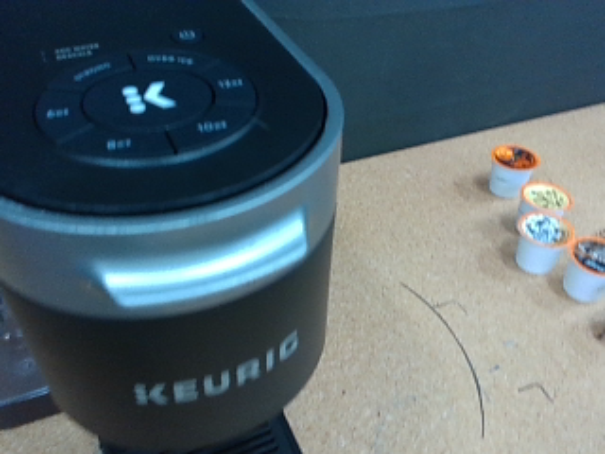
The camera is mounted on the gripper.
### Find the machine and give the pixel. Answer "N/A" if you can't see it.
(161, 209)

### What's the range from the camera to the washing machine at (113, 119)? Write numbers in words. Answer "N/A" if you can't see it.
N/A

